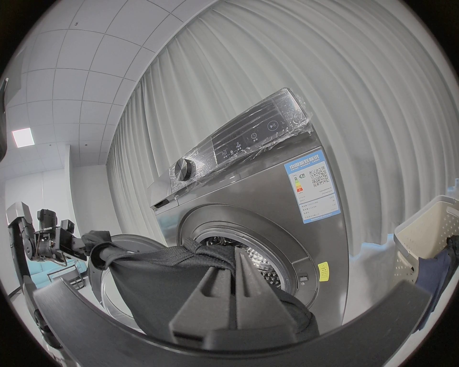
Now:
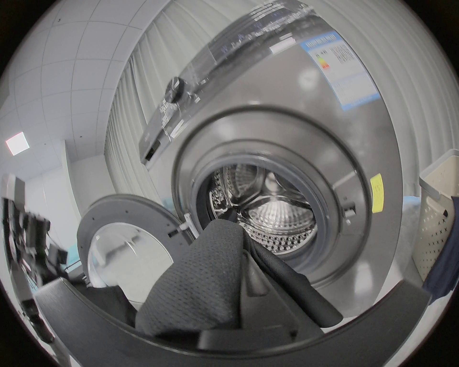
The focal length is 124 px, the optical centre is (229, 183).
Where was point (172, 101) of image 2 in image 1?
[181, 179]
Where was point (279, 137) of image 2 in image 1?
[257, 229]
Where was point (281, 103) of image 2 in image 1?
[260, 210]
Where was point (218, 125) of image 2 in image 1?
[215, 209]
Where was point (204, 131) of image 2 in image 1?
[205, 209]
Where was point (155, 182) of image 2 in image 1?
[161, 226]
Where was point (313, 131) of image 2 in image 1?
[280, 231]
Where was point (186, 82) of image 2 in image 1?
[193, 168]
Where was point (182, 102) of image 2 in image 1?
[189, 183]
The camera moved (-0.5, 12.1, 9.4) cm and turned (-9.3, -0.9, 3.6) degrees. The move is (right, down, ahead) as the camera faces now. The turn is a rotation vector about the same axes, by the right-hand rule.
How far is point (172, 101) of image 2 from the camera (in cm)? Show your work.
Match in image 1: (181, 179)
Lens distortion: too large to triangulate
Estimated depth ≈ 21.6 cm
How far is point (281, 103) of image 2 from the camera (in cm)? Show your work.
Match in image 1: (260, 210)
Lens distortion: too large to triangulate
Estimated depth ≈ 14.5 cm
